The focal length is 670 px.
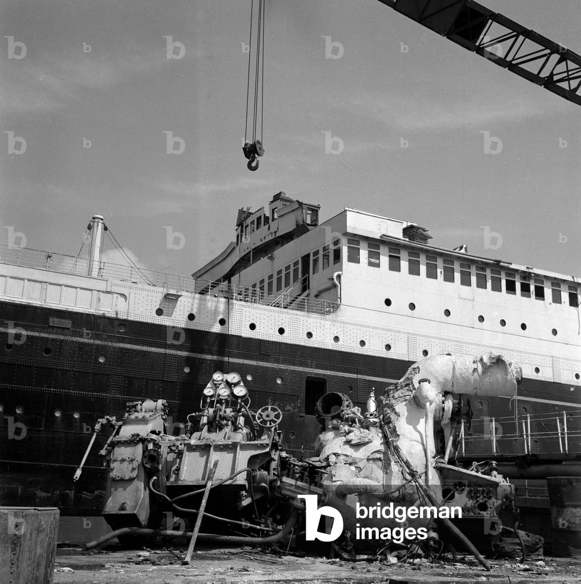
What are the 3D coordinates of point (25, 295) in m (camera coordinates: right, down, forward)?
(-7.56, 0.10, 19.16)

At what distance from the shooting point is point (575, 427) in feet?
95.1

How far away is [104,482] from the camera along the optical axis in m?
18.7

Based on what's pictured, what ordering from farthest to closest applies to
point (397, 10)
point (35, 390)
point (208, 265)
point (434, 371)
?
point (208, 265), point (397, 10), point (35, 390), point (434, 371)

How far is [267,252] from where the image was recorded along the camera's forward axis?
32.8 m

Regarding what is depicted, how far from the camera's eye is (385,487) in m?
13.4

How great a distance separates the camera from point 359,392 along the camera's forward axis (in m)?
23.3

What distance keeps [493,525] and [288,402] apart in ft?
30.9

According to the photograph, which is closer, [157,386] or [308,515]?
[308,515]

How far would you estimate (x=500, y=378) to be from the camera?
15.3m

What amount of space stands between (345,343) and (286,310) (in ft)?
8.39

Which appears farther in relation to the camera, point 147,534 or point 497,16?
point 497,16

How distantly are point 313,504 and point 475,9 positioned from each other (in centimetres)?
1763

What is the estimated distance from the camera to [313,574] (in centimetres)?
1003

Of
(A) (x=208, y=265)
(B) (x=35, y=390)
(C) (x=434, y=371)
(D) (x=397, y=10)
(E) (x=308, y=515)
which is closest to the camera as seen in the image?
(E) (x=308, y=515)

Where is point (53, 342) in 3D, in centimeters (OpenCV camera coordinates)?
(-675, 143, 1912)

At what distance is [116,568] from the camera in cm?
1009

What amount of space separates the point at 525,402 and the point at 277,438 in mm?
15381

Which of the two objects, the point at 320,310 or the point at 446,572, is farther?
the point at 320,310

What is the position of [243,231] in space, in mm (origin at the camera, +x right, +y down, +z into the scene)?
(-2461, -3182, 35219)

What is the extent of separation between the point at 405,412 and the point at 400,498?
6.77ft

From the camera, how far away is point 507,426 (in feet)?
84.5

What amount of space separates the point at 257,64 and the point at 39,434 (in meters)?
13.2
